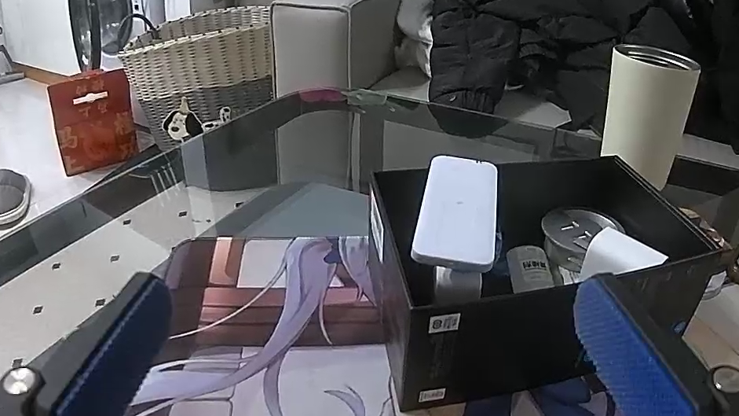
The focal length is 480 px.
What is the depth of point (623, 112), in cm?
38.0
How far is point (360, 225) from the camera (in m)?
0.397
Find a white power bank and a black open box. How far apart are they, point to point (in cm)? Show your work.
White power bank: pixel (455, 210), depth ≈ 24.6 cm
Black open box: pixel (503, 344), depth ≈ 19.7 cm
Difference in the image plane ≈ 5.7 cm
Depth difference = 24.6 − 19.7 = 4.9 cm
Total distance = √(difference in the image plane² + depth difference²) = √(5.7² + 4.9²) = 7.5 cm
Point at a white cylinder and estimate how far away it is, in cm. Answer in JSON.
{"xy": [617, 251], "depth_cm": 23.2}
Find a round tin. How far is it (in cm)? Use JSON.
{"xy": [574, 230], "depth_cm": 28.8}
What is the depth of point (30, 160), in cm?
136.1
